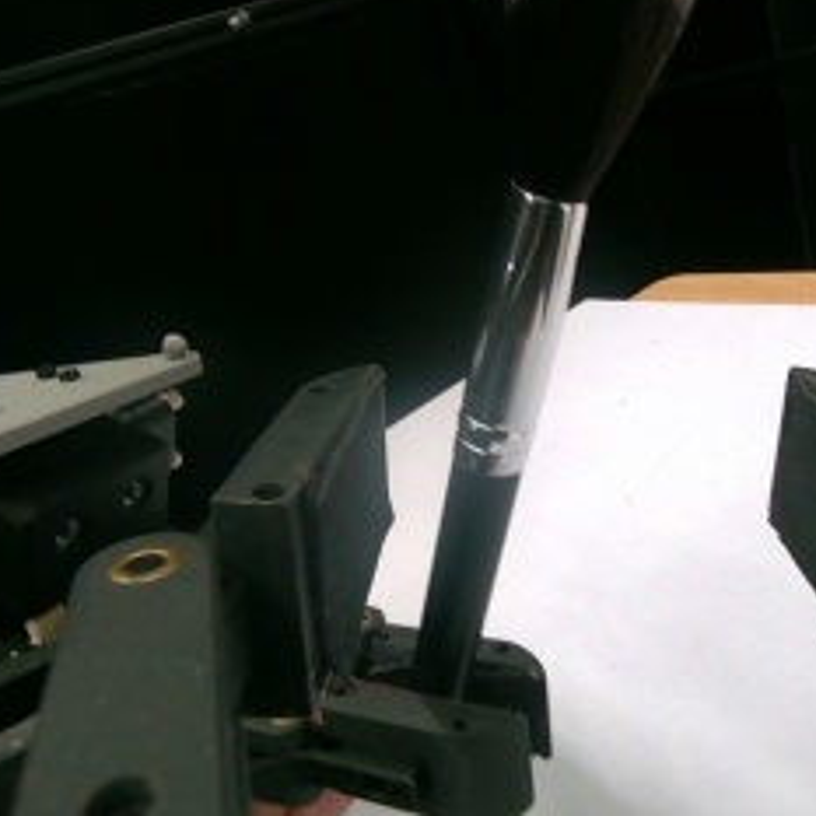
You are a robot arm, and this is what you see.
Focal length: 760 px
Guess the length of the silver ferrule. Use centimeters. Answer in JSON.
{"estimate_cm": 4.5}
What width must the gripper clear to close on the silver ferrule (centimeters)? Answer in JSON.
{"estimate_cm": 1.1}
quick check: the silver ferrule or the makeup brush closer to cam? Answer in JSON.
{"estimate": "makeup brush"}
